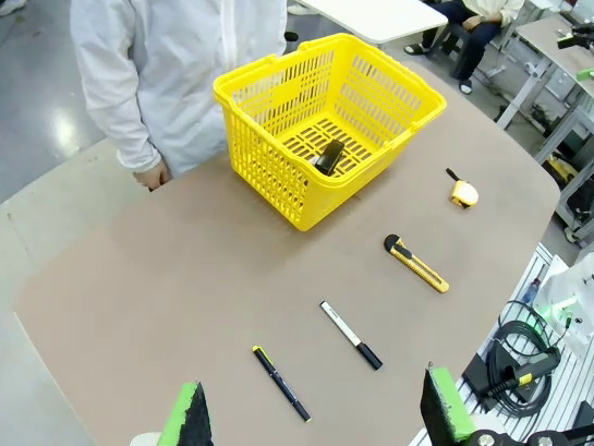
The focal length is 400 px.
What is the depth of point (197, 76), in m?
0.724
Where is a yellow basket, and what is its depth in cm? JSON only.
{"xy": [336, 89], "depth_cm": 76.9}
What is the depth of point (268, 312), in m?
0.601
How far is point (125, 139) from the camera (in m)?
0.785
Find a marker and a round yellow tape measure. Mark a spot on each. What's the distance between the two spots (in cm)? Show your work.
Marker: at (358, 344), depth: about 59.5 cm
Round yellow tape measure: at (464, 194), depth: about 76.6 cm
Gap across the image: about 37.8 cm
Depth gap = 76.6 - 59.5 = 17.1 cm
Total distance = sqrt(gap across the image^2 + depth gap^2) = sqrt(37.8^2 + 17.1^2) = 41.5 cm
